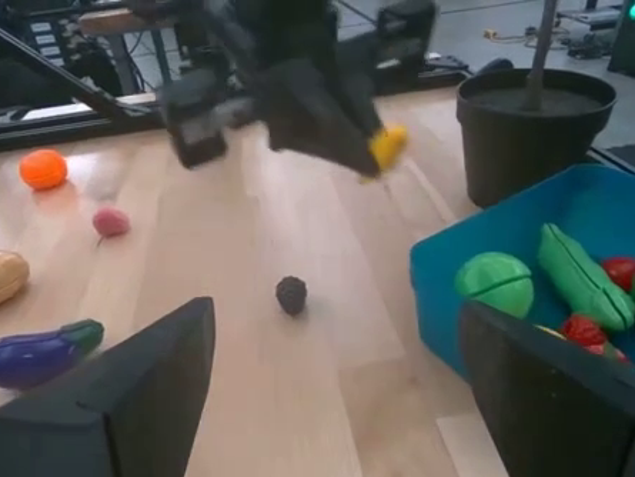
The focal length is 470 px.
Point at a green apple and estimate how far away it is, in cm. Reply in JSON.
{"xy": [493, 280], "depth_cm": 28.5}
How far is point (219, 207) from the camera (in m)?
0.48
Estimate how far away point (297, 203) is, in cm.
46.9
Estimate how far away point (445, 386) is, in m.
0.29
